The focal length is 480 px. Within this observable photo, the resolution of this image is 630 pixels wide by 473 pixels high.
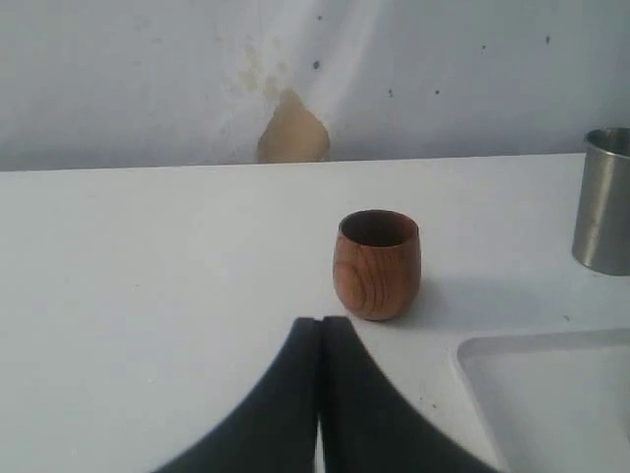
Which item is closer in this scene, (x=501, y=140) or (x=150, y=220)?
(x=150, y=220)

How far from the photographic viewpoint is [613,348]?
1.240 feet

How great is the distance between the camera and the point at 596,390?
1.124ft

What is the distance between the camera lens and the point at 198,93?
73.6 cm

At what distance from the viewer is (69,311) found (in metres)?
0.433

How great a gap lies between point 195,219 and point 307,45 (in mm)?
309

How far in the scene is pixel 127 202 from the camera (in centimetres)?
62.6

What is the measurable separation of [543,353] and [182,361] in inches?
10.96

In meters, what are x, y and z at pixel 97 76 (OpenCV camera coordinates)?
(-0.317, -0.203, 0.719)

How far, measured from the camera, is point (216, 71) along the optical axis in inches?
28.41

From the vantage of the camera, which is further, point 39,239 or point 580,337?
point 39,239

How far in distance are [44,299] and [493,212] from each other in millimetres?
492

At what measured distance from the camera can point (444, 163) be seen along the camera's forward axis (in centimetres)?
73.8

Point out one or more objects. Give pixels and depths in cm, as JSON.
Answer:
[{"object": "wooden cup", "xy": [377, 264], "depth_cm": 37.0}]

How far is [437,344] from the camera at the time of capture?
38.9 centimetres

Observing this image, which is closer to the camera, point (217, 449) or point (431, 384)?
point (217, 449)

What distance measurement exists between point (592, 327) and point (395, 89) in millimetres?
458

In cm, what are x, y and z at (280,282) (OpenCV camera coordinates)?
(-3.2, 6.5, 46.7)
